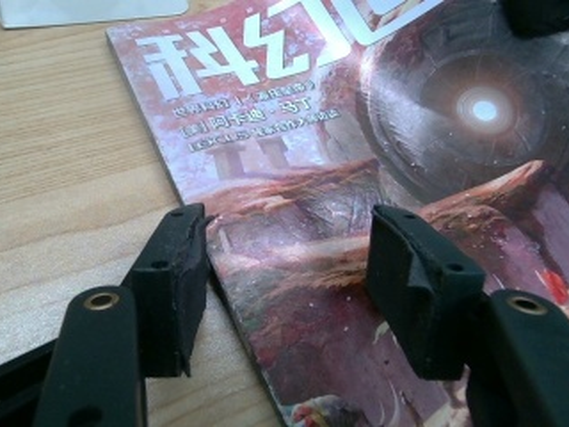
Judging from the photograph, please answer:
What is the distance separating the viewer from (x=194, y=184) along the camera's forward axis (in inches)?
4.76

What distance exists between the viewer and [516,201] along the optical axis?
13.8 centimetres

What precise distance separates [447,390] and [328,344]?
0.093 ft

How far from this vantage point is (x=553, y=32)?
159 mm

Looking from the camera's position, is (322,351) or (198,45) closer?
(322,351)

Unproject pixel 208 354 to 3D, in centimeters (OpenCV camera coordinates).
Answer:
(-1.9, 3.6, 9.6)

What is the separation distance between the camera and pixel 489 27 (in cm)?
16.1

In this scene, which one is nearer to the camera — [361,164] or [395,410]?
[395,410]

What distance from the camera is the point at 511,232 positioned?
0.380 ft

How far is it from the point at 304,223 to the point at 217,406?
0.056 meters

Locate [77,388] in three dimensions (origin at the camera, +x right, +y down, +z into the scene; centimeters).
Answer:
(-2.6, 2.2, 4.7)

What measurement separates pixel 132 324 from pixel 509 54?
172mm

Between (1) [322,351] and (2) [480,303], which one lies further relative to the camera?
(1) [322,351]

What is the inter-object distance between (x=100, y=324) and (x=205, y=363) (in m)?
0.043

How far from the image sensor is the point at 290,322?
0.101 metres

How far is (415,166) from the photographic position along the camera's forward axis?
141 mm

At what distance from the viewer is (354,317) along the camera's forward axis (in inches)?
3.69

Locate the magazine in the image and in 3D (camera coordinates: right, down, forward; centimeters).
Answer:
[409,134], at (4.6, -3.0, 14.9)
